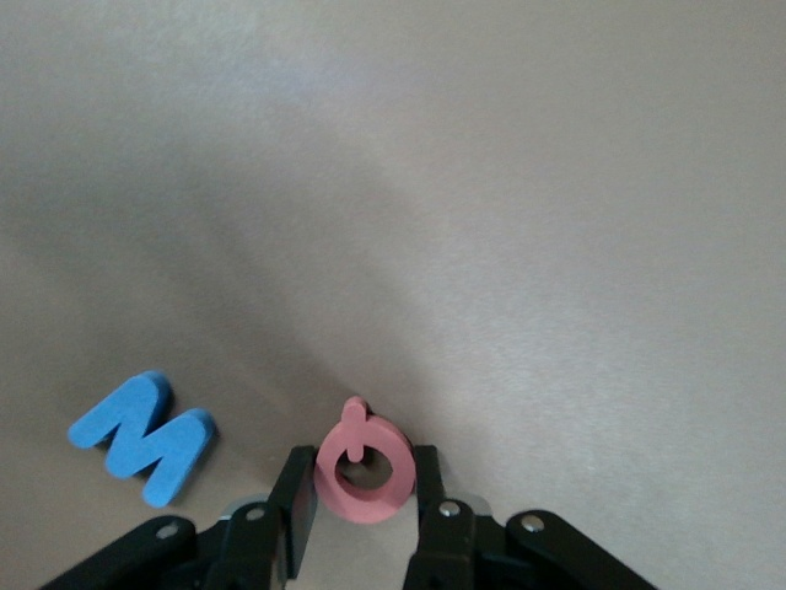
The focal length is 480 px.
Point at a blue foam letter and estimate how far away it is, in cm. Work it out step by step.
Location: (129, 412)
Edges: (104, 398), (192, 467)
Size in pixels = √((192 − 104)² + (467 − 398)²) = 112 px
True size ≈ 3.5 cm
Depth = focal length × true size / size in pixels = 480 × 3.5 / 112 = 15.0 cm
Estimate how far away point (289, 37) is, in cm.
15.7
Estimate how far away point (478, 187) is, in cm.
16.0
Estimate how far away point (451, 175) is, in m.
0.16
